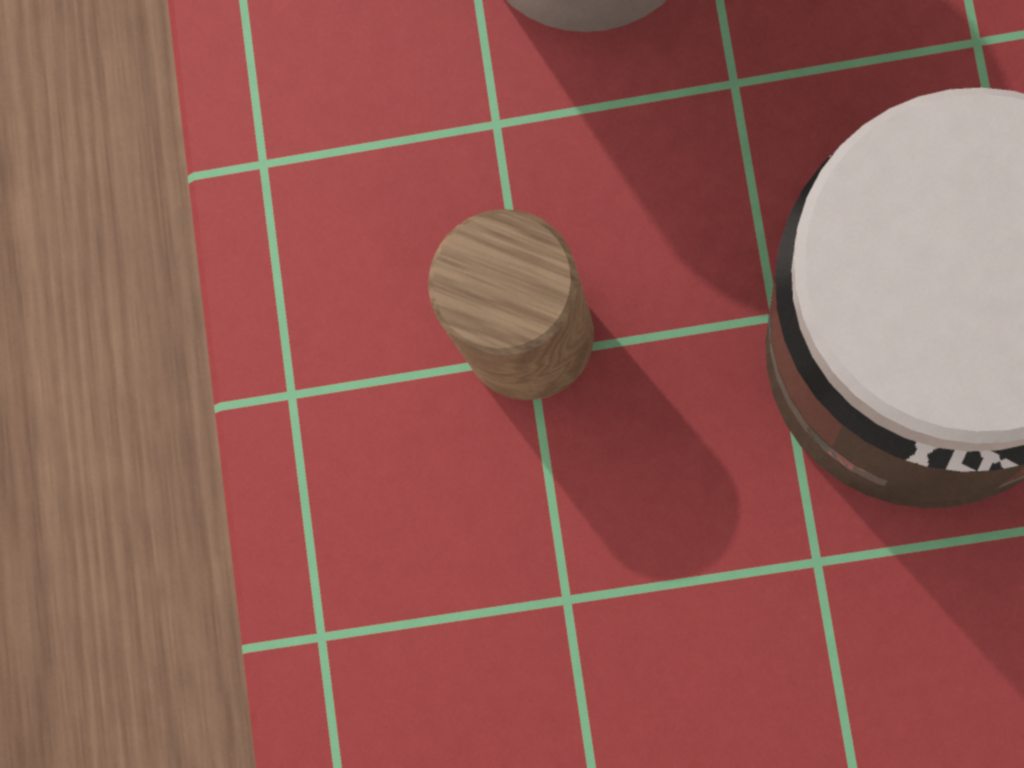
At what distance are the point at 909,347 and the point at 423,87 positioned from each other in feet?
0.55

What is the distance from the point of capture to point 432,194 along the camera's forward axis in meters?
0.47

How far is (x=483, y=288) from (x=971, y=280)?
10.3 cm

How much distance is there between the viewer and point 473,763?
0.44 meters

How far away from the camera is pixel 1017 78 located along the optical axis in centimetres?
45.8

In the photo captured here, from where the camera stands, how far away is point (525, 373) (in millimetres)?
421

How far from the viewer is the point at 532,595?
17.67 inches

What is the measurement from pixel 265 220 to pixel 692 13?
0.12 meters

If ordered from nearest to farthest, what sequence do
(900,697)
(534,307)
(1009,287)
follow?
(1009,287) → (534,307) → (900,697)

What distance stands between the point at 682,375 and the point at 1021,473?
3.63 inches

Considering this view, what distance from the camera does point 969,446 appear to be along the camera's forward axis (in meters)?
0.36

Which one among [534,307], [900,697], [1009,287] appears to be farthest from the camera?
[900,697]

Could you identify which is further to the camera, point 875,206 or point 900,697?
point 900,697

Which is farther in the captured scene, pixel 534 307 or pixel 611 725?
pixel 611 725

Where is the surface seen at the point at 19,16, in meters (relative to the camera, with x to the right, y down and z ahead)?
(-0.352, -0.263, 1.343)

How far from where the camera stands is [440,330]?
46.2 centimetres

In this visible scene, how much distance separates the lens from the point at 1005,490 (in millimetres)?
433

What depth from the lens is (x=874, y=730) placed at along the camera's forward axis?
43.5 cm

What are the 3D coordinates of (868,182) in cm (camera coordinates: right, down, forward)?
(6.9, -3.9, 36.2)

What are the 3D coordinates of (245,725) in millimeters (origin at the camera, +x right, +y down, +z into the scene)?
(-176, 225, 1240)

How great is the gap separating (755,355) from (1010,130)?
4.26 inches

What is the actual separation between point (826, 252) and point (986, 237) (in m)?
0.03
